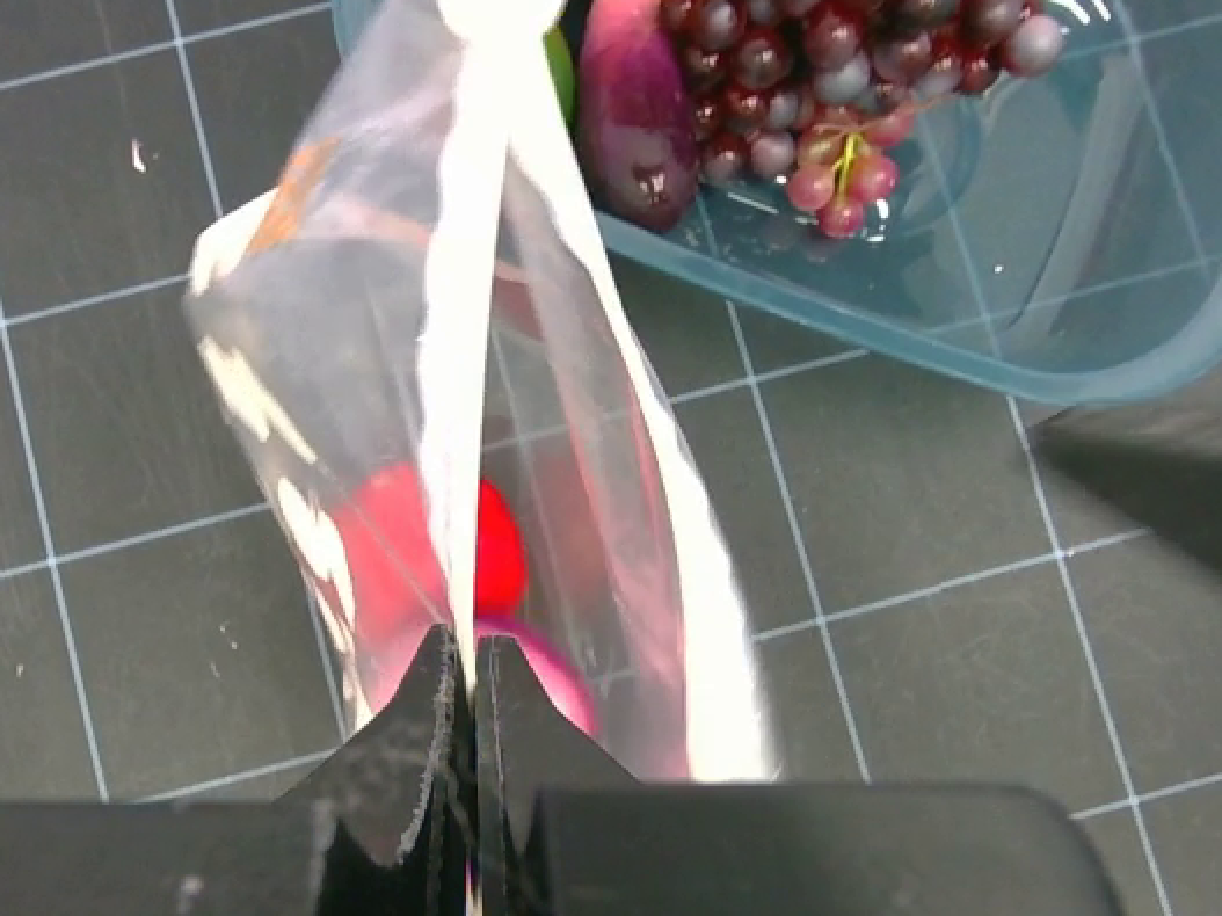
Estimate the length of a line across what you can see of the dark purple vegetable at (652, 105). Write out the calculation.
Real size ≈ 4.3 cm
Edge pixels: (580, 105), (692, 105)
Size in the image = 692 − 580 = 112 px
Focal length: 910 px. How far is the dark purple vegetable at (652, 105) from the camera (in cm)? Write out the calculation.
Depth = focal length × real size / size in the image = 910 × 4.3 / 112 = 34.9 cm
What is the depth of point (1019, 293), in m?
0.399
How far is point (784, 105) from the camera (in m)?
0.357
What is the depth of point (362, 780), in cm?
8.6
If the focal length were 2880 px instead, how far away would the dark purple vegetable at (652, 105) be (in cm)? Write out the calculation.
Depth = focal length × real size / size in the image = 2880 × 4.3 / 112 = 110.6 cm
